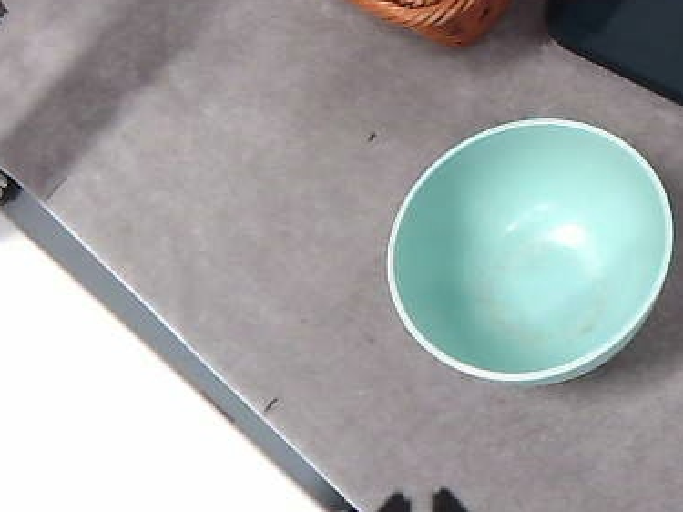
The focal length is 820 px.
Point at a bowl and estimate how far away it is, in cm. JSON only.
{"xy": [530, 250], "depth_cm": 39.4}
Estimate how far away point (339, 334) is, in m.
0.414
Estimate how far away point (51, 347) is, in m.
0.467
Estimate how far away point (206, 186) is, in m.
0.475
